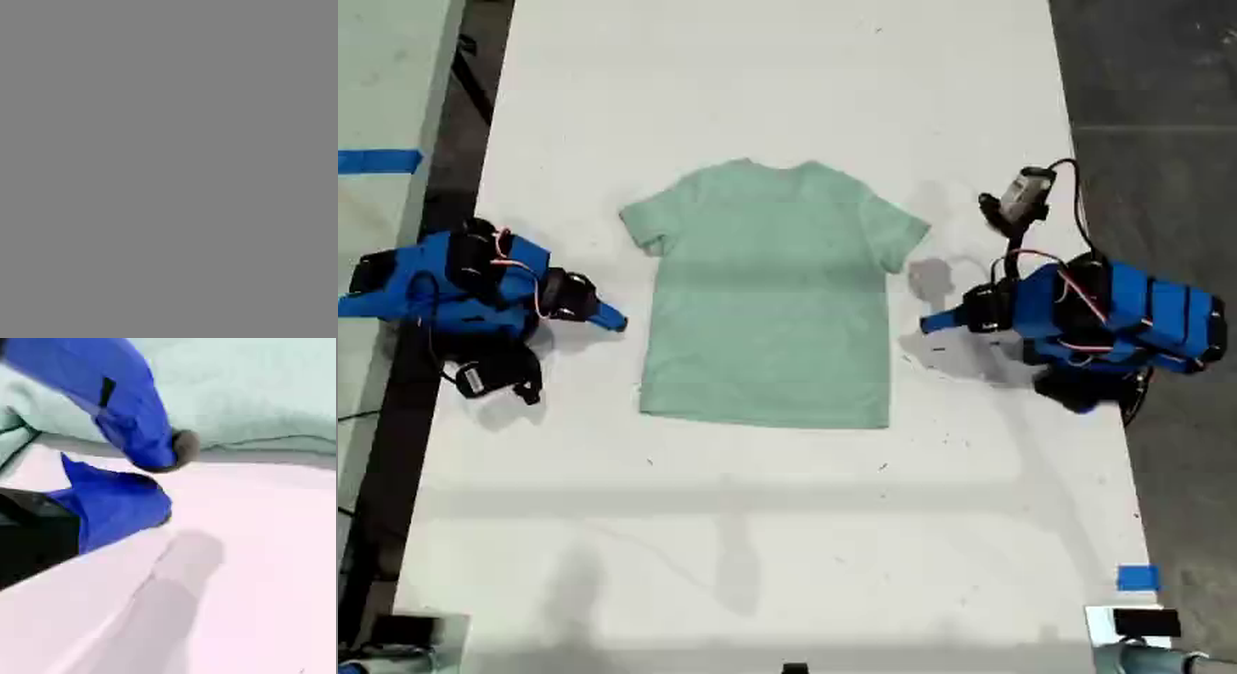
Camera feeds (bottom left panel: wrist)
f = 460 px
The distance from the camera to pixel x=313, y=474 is 13.4 centimeters.
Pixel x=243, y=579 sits 12.4 centimeters from the camera.
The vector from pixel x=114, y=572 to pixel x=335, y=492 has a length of 7.1 centimeters.
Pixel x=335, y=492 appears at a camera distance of 12.7 centimeters.
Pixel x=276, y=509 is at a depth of 13.4 centimeters.
